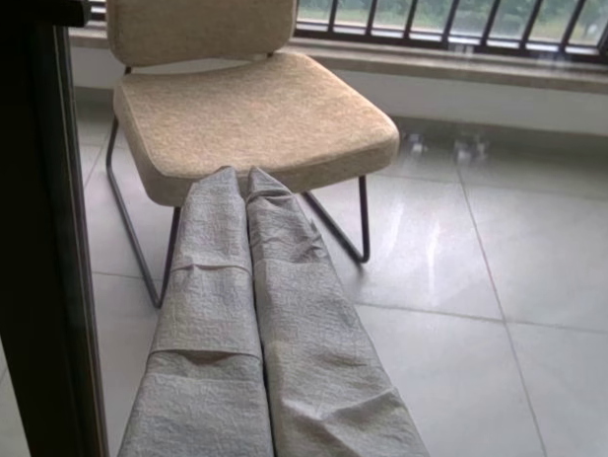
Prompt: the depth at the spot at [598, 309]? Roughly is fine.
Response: Around 177 cm.

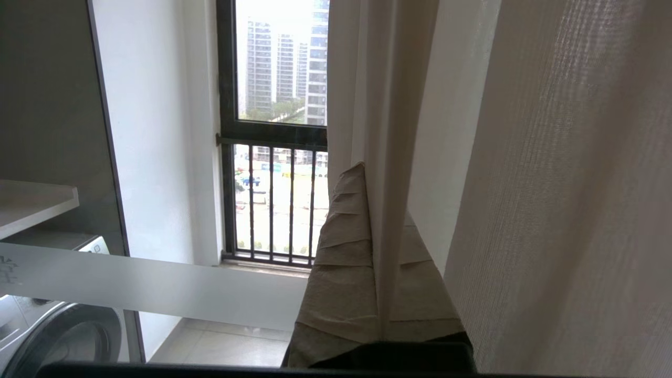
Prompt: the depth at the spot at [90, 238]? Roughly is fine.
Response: Around 123 cm.

